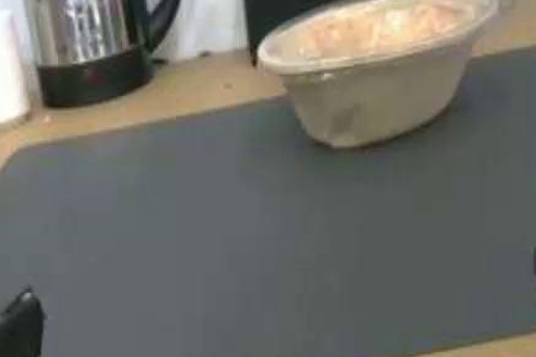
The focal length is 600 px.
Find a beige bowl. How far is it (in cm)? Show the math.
Position in the image: (378, 63)
Edge pixels: (288, 97), (490, 25)
Span in the image = √((490 - 288)² + (97 - 25)²) = 214 px
Physical span ≈ 15.7 cm
Distance = focal length · physical span / span in the image = 600 · 15.7 / 214 = 44.0 cm
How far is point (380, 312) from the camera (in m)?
0.298
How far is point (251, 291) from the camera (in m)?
0.331
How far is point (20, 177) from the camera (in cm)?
55.3
